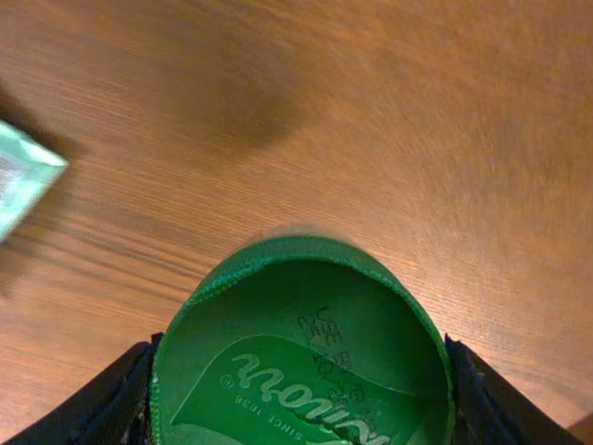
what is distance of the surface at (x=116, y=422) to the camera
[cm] Around 6 cm.
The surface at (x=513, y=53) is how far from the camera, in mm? 219 mm from the camera.
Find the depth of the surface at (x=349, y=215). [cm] The camera is 24 cm from the surface at (x=349, y=215).
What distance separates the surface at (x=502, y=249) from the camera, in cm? I'd estimate 25 cm.
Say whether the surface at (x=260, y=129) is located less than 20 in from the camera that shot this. yes
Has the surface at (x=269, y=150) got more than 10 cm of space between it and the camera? yes
